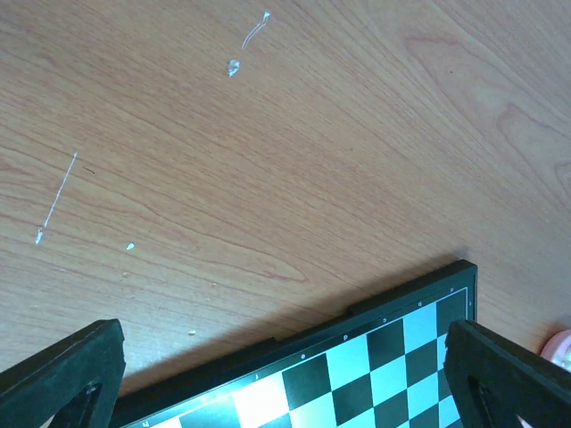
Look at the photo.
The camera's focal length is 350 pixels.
fingertips to the board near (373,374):
Right: 6.3 centimeters / down: 13.3 centimeters / forward: 10.3 centimeters.
